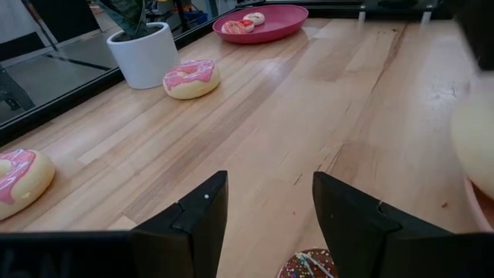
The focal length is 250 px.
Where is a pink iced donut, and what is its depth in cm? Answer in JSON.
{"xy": [191, 80], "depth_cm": 33.2}
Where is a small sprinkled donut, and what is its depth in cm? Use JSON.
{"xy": [309, 265], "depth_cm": 14.0}
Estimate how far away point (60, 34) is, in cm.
382.3
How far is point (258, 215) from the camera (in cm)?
19.2
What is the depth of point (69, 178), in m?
0.258
